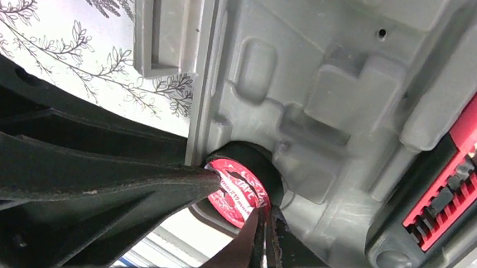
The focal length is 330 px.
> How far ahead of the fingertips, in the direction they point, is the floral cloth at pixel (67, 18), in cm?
The floral cloth at pixel (67, 18) lies ahead of the gripper tips, along the gripper axis, by 6.2 cm.
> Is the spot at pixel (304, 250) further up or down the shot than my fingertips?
In the shot, the spot at pixel (304, 250) appears further down.
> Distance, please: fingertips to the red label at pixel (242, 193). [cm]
Measured from the fingertips, the red label at pixel (242, 193) is 1.4 cm away.
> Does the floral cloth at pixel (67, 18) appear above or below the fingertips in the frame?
In the frame, the floral cloth at pixel (67, 18) is above the fingertips.
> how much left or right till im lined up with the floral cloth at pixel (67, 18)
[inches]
The off-center distance of the floral cloth at pixel (67, 18) from the gripper centerline is 3.5 in left.
